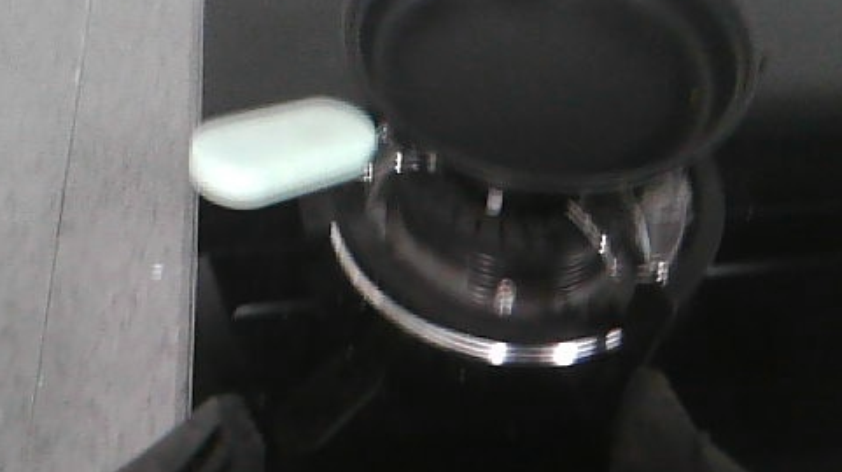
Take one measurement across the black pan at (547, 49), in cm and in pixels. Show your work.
True span ≈ 16.0 cm
Edges: (349, 51), (753, 51)
Span in pixels = 753 - 349 = 404 px
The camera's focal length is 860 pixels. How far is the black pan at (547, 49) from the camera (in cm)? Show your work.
Distance from the camera = focal length * true span / span in pixels = 860 * 16.0 / 404 = 34.1 cm
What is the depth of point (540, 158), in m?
0.330
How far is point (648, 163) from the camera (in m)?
0.331
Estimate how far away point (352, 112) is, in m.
0.306
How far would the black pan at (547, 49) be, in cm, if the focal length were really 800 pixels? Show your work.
Distance from the camera = focal length * true span / span in pixels = 800 * 16.0 / 404 = 31.7 cm
